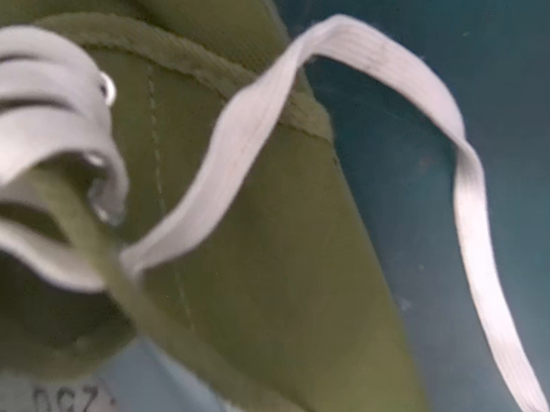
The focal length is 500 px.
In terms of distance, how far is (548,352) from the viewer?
18.7cm

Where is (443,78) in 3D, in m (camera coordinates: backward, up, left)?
(-0.159, 0.038, -0.053)

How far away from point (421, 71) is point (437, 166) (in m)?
0.034

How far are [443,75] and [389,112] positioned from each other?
2.0cm

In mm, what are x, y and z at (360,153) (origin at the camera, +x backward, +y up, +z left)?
(-162, 16, -28)

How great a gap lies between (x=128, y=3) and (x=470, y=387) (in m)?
0.170

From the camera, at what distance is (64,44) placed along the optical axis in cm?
8.0

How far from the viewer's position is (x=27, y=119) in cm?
6.9

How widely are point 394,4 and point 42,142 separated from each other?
0.118 m

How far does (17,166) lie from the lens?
6.7cm

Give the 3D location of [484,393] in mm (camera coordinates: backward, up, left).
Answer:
(-190, -66, -79)

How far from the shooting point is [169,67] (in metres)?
0.100

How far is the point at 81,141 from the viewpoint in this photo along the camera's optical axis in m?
0.072

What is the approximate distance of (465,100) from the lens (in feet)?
0.528

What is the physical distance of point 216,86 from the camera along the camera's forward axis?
0.104 meters

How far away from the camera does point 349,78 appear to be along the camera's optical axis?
0.155 metres
